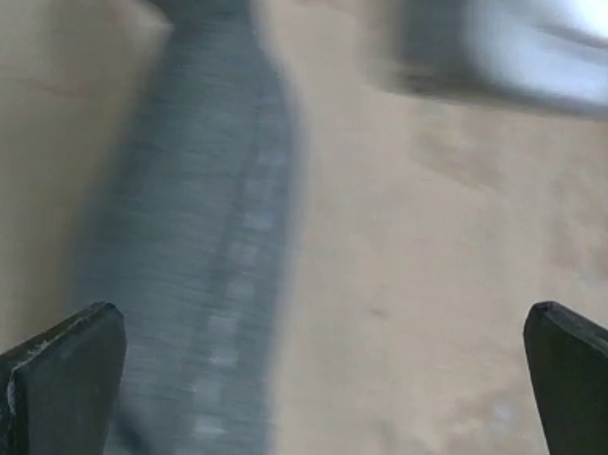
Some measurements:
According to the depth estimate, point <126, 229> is 22.0 centimetres from the camera.
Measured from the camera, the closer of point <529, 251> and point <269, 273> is point <269, 273>.
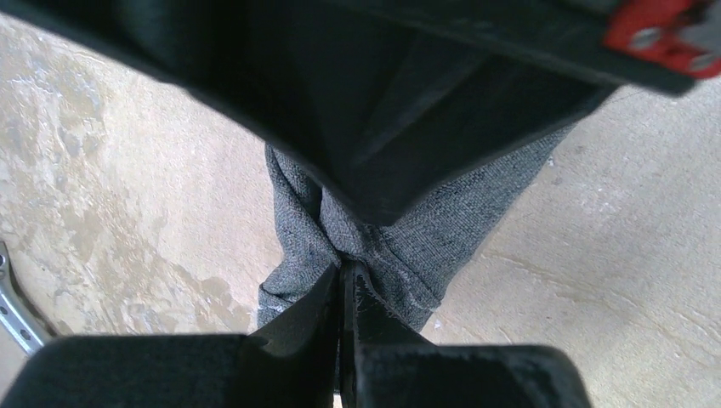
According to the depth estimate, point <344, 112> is 7.1 centimetres from the camera.
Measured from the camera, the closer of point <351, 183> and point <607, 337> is point <351, 183>.
